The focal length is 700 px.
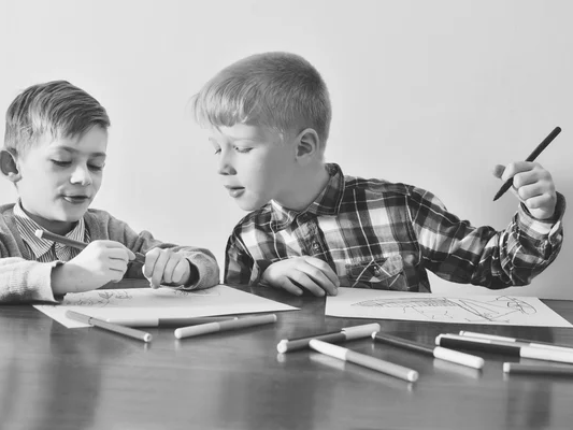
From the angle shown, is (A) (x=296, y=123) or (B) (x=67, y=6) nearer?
(A) (x=296, y=123)

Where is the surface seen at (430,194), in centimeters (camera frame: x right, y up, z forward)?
(23, 3, 114)

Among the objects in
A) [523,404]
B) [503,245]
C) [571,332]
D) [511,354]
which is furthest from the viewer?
[503,245]

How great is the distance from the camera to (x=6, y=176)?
102 centimetres

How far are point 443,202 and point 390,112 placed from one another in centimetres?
18

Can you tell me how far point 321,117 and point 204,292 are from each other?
1.20ft

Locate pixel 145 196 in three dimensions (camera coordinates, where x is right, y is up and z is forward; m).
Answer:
(-0.26, 0.03, 1.29)

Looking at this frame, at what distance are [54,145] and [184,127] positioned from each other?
34 centimetres

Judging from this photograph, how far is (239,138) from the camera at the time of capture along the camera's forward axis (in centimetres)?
99

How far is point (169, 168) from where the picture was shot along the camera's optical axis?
4.21ft

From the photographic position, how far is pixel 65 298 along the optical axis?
2.57 ft

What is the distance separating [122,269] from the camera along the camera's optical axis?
0.80 m

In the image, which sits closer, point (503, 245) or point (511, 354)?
point (511, 354)

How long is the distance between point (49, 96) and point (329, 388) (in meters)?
0.74

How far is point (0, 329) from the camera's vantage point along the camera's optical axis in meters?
0.61

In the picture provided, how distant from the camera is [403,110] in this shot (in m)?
1.20

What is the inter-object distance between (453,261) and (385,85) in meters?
0.32

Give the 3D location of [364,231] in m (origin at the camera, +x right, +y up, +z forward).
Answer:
(0.13, -0.03, 1.12)

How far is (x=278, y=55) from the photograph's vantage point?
1081mm

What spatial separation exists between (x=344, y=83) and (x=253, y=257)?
13.5 inches

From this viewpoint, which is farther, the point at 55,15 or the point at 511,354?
the point at 55,15

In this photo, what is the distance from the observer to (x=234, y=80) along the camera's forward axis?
1.04 meters

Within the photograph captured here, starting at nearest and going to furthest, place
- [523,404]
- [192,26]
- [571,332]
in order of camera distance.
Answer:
[523,404] → [571,332] → [192,26]
